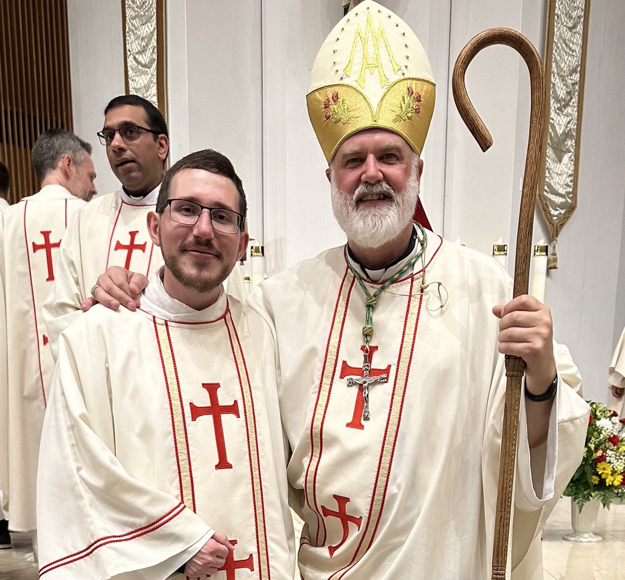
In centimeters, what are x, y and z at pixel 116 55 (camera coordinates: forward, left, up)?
(700, 205, 245)

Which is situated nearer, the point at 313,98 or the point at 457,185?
the point at 313,98

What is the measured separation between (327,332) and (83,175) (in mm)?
2770

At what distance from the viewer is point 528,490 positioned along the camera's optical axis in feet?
6.14

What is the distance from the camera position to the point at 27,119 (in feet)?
25.2

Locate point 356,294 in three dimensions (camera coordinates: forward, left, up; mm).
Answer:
(2217, -146, -16)

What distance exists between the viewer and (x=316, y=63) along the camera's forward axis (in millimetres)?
2385

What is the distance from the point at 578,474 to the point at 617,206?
288 cm

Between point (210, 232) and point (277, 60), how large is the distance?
13.5 ft

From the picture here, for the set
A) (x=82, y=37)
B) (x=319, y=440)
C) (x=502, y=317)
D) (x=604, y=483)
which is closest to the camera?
(x=502, y=317)

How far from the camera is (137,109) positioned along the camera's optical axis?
314 cm

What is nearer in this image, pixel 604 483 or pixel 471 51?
pixel 471 51

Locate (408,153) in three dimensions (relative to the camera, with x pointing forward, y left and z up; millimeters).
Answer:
(2152, -307, 439)

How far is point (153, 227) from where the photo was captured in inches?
83.5

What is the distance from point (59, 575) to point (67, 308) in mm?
1572

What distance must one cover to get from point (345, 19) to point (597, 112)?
4158 millimetres

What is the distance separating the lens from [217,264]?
77.6 inches

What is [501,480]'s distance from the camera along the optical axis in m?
1.74

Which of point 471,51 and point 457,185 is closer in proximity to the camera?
point 471,51

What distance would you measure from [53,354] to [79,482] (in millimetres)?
1014

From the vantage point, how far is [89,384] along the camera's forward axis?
1877 mm

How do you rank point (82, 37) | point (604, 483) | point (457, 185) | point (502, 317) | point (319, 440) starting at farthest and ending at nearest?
point (82, 37), point (457, 185), point (604, 483), point (319, 440), point (502, 317)

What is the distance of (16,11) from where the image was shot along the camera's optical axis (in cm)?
752
